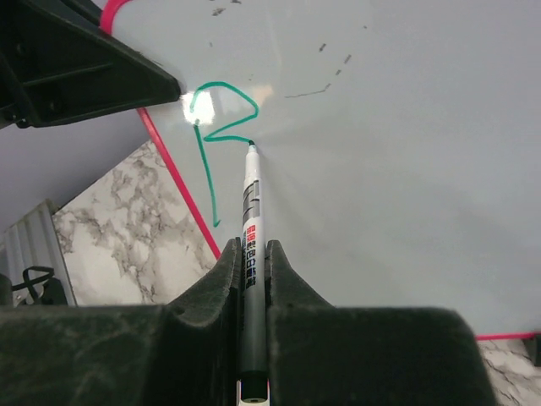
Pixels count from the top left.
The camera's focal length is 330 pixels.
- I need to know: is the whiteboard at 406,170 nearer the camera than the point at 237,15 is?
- No.
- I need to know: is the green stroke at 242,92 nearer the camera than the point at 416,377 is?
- No.
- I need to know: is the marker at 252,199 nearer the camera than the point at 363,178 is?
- Yes.
